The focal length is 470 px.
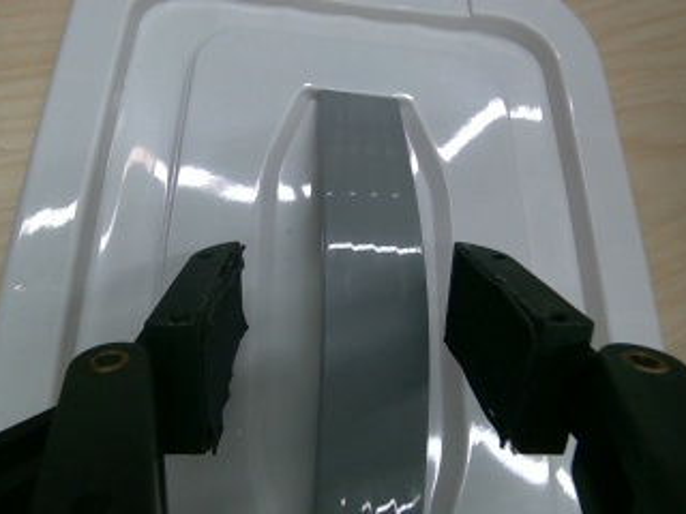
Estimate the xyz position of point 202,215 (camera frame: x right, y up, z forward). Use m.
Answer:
(-0.041, 0.012, 0.132)

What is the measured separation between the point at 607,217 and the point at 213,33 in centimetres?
14.3

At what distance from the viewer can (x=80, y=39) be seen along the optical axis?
136mm

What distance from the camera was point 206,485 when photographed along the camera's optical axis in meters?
0.113

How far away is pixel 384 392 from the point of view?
0.367 feet

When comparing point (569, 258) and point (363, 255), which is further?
point (569, 258)

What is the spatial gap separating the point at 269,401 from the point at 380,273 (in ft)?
0.148

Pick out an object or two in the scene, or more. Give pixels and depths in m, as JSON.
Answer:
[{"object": "white lid", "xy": [121, 193], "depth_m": 0.128}]

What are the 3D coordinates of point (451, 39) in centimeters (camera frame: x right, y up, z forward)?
(3.8, 7.8, 16.9)

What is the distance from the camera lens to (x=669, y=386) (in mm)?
65

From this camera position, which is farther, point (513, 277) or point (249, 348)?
point (249, 348)

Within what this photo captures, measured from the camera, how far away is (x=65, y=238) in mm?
120

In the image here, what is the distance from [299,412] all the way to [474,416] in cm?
5.0

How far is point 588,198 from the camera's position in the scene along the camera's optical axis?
0.528ft

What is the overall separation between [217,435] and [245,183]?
81 mm

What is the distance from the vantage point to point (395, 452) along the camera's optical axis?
0.099 m

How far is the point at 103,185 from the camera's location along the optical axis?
128mm

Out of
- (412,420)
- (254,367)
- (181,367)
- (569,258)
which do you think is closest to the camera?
(181,367)
